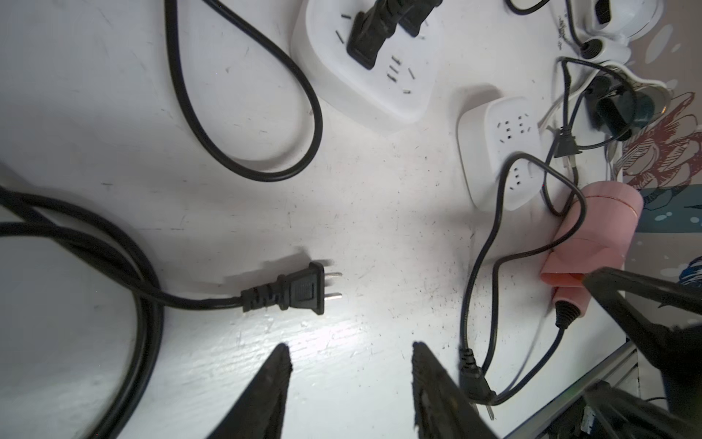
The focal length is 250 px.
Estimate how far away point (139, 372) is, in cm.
11.3
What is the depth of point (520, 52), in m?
0.301
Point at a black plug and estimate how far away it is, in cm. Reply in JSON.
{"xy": [296, 290], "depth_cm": 14.0}
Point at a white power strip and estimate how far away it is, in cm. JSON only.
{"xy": [381, 96], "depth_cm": 15.3}
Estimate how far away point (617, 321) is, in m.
0.148
